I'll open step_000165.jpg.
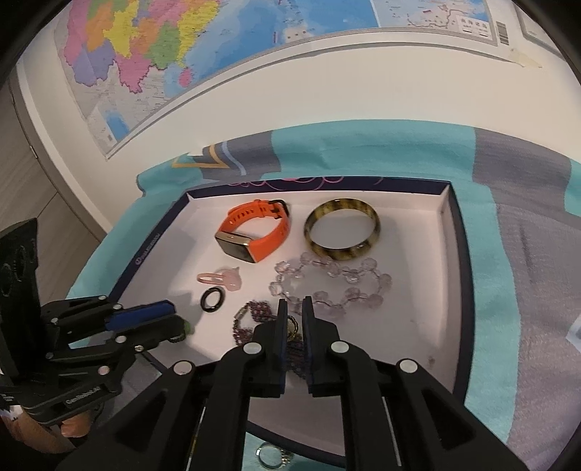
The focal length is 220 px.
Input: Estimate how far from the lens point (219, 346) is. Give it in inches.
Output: approximately 5.6 in
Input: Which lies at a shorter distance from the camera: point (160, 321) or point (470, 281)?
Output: point (470, 281)
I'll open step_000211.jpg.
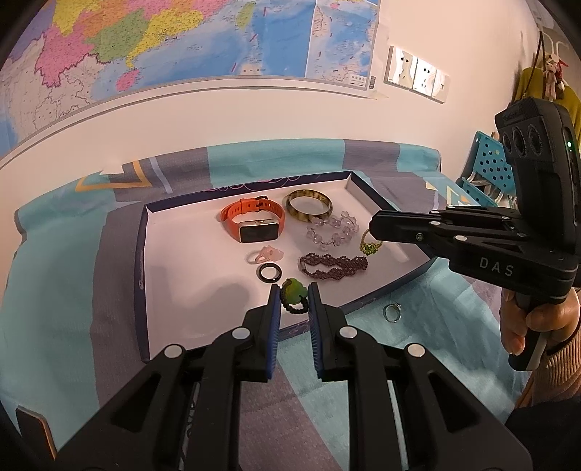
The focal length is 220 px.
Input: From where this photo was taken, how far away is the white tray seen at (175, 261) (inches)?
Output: approximately 8.0 in
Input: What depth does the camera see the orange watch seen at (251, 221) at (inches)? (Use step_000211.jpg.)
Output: approximately 8.9 in
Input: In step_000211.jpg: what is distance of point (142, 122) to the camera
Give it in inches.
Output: approximately 9.6 in
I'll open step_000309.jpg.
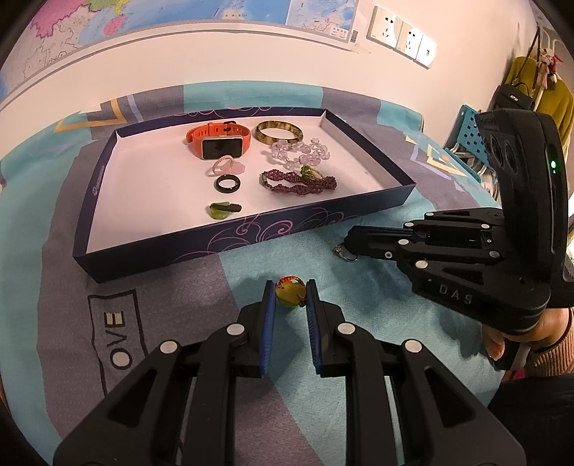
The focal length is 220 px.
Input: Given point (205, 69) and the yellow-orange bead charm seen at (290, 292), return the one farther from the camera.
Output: point (205, 69)
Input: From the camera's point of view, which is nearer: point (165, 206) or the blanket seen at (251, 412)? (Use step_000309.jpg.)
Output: the blanket seen at (251, 412)
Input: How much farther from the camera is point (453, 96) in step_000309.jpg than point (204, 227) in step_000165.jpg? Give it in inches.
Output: 10.1 in
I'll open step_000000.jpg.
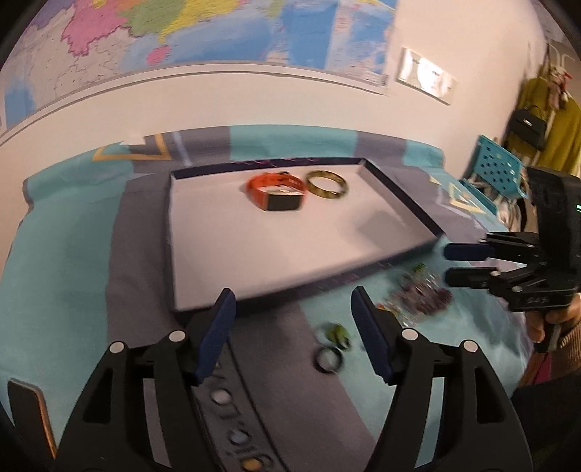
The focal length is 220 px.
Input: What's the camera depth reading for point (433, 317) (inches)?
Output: approximately 7.1 in
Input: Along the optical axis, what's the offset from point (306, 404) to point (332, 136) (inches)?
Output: approximately 11.0 in
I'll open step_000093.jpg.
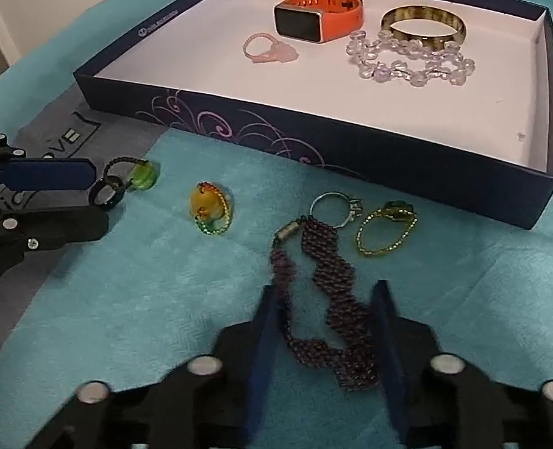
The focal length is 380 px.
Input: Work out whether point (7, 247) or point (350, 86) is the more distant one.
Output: point (350, 86)
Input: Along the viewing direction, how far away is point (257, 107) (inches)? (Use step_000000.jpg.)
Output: approximately 12.8 in
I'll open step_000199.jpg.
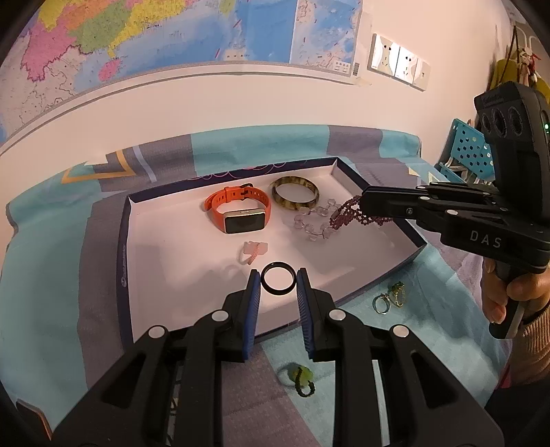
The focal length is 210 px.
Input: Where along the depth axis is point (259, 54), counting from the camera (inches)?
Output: approximately 9.6 in
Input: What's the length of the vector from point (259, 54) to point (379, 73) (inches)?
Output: approximately 10.6 in
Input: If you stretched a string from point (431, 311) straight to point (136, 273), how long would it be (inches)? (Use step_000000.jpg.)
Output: approximately 11.2 in
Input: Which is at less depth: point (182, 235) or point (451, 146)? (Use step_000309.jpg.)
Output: point (182, 235)
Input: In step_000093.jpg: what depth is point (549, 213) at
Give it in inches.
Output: approximately 5.0 in
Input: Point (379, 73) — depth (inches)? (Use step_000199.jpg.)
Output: approximately 13.1 in
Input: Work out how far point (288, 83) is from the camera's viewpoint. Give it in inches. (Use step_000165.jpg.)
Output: approximately 8.4 in
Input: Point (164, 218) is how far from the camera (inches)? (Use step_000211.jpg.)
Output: approximately 9.4 in
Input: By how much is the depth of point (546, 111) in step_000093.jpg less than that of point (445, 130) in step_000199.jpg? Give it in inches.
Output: 16.6 in
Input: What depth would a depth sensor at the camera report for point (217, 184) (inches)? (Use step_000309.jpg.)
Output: approximately 7.1 in
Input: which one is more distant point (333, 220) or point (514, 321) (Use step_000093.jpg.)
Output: point (333, 220)
